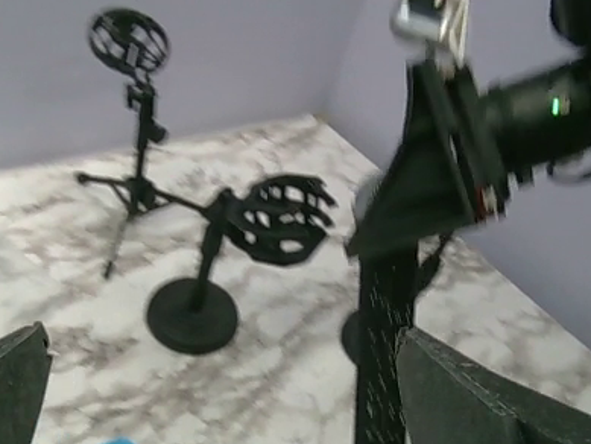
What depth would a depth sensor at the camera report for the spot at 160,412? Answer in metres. 0.580 m
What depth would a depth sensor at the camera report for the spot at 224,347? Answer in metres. 0.666 m
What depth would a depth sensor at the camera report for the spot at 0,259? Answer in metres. 0.672 m
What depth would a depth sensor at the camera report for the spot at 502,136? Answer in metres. 0.359 m
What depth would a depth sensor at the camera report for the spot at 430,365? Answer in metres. 0.121 m
